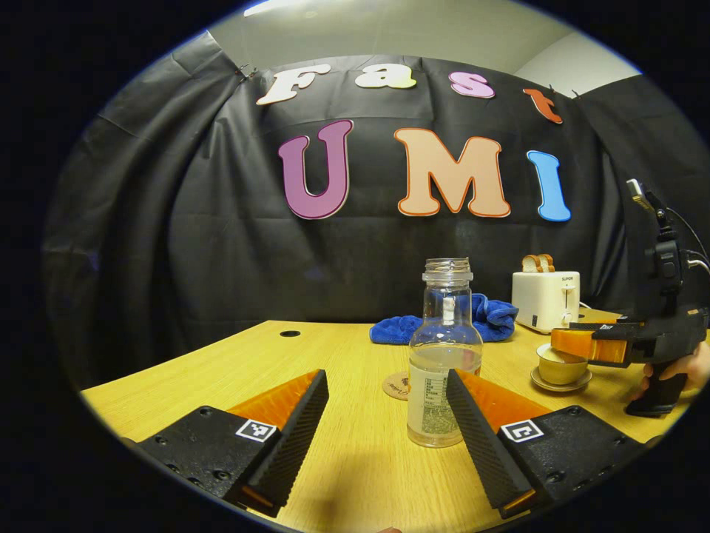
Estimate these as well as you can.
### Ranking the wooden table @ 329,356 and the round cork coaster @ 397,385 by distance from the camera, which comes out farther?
The wooden table

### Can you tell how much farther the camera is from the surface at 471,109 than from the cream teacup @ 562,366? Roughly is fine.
16 inches

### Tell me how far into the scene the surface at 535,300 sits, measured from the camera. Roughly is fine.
17 inches

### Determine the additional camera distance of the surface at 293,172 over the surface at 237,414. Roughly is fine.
23 inches

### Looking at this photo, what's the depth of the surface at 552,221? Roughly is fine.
22 inches

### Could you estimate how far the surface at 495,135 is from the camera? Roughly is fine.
22 inches

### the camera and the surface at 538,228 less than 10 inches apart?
No

